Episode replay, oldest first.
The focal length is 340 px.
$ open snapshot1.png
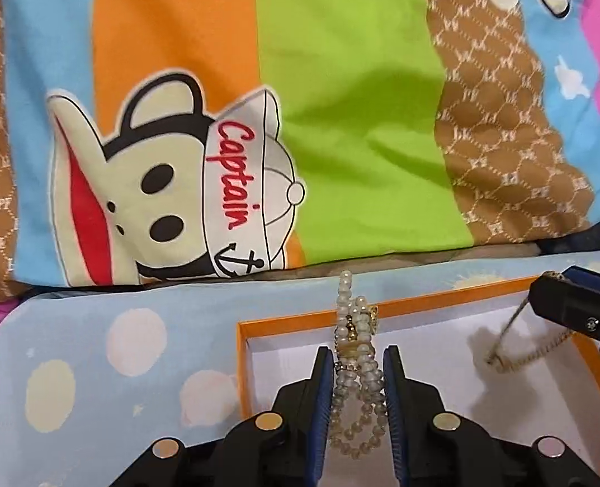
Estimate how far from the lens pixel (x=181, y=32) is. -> 21.2 cm from the camera.
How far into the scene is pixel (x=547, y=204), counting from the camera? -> Estimated at 25.3 cm.
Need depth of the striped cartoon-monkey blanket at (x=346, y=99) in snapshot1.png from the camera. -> Around 25.0 cm.
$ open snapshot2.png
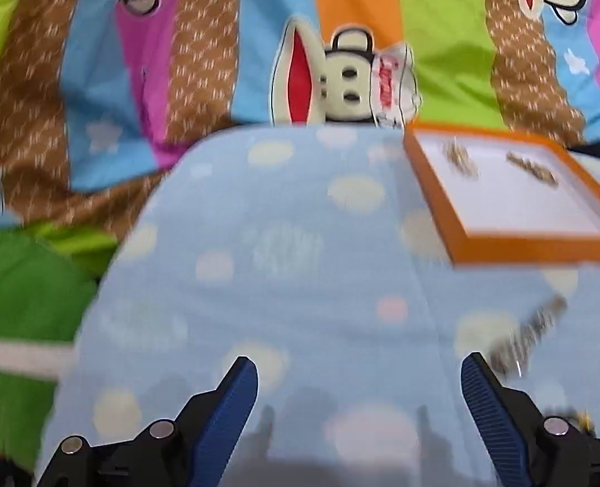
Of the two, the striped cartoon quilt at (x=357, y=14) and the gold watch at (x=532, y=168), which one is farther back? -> The striped cartoon quilt is deeper.
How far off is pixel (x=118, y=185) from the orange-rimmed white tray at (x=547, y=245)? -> Close to 52.6 cm.
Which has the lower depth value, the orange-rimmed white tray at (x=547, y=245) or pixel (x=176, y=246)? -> The orange-rimmed white tray at (x=547, y=245).
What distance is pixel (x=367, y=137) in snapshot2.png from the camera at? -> Roughly 38.5 cm from the viewpoint.
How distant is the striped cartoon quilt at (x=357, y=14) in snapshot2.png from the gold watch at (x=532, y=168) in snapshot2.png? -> Best guess: 31.8 cm.
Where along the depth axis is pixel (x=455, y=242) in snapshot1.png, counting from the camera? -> Maybe 27.8 cm.
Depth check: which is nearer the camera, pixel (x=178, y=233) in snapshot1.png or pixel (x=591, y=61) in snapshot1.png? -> Pixel (x=178, y=233) in snapshot1.png is closer.
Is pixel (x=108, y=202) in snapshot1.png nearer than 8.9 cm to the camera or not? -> No.
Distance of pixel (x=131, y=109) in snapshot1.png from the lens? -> Depth: 21.6 cm.
